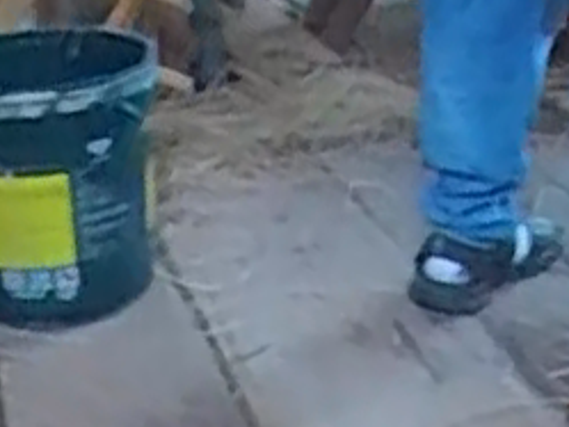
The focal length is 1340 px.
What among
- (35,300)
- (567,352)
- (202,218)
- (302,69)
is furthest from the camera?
(302,69)

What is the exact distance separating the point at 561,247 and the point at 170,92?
44.66 inches

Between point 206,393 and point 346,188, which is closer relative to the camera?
point 206,393

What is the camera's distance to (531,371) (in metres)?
1.590

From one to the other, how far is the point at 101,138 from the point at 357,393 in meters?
0.453

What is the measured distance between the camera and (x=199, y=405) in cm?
153.8

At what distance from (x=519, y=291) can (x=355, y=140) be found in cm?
66.9

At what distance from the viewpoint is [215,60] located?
8.799 feet

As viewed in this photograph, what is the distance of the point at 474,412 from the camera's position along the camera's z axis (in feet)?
4.684

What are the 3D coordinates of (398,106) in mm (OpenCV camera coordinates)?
(199, -187, 2327)

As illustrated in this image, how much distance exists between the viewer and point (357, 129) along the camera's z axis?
2.350 meters

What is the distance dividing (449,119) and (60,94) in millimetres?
471

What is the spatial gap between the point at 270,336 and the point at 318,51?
119.0 centimetres

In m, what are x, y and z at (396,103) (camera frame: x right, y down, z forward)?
(0.195, -0.191, 2.329)

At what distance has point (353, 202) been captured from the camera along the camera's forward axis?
2.106 m

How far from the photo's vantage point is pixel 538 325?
161.6 cm

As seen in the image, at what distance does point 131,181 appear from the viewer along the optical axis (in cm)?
177.3

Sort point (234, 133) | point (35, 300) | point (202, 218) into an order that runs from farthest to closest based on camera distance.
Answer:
1. point (234, 133)
2. point (202, 218)
3. point (35, 300)

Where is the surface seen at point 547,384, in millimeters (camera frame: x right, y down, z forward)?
(298, 194, 1527)

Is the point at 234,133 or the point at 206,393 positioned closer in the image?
the point at 206,393

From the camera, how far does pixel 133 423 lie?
1.507 m

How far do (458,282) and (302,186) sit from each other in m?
0.482
